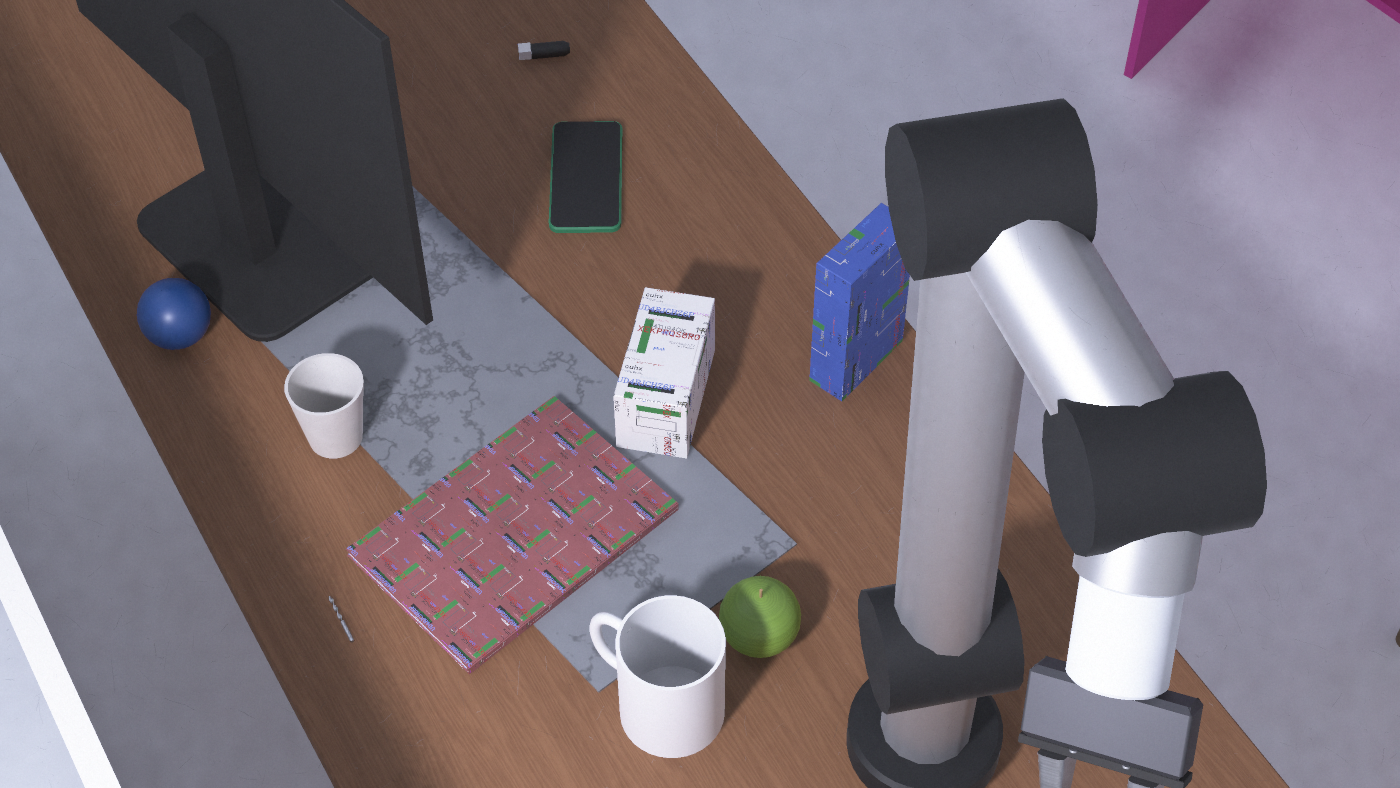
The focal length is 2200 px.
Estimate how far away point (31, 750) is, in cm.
253.9
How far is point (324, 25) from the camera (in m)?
1.707
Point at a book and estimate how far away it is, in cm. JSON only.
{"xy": [511, 533], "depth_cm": 190.4}
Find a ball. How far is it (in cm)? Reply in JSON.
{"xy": [173, 313], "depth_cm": 199.7}
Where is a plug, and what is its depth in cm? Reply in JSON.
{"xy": [543, 50], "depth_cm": 226.8}
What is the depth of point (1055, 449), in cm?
130.6
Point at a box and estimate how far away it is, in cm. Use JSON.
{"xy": [858, 305], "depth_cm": 191.3}
